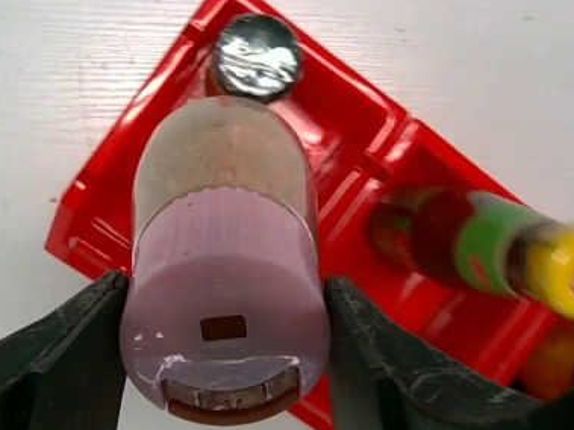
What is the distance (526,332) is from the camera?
331 millimetres

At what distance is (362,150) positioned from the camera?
31.5 centimetres

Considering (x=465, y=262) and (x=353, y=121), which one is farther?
(x=353, y=121)

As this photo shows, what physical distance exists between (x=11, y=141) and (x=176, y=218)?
0.885 feet

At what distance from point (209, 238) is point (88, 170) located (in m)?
0.187

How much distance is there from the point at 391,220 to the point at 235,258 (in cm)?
22.6

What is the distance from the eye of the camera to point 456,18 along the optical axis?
0.391m

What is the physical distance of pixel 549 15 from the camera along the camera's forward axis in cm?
39.9

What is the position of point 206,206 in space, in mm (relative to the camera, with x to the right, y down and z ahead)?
(-19, -2, 136)

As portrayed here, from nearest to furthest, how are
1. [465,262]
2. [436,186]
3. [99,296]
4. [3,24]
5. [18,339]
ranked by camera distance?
[18,339], [99,296], [465,262], [436,186], [3,24]

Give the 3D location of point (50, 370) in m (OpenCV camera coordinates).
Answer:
(-0.035, 0.023, 0.085)

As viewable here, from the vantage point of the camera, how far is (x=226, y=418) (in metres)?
0.132

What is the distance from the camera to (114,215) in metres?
0.364

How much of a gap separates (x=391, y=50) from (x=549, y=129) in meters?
0.120

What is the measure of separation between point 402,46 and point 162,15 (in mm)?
153

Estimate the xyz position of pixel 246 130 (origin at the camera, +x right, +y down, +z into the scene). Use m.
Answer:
(-0.012, -0.024, 0.167)

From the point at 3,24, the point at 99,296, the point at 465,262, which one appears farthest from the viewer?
the point at 3,24

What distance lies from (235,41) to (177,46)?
0.138 ft

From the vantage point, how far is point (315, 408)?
0.355 m

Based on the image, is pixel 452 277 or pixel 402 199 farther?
pixel 402 199

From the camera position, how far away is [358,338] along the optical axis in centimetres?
10.0

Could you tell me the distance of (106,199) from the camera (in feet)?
1.177

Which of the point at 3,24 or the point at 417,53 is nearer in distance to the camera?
the point at 3,24
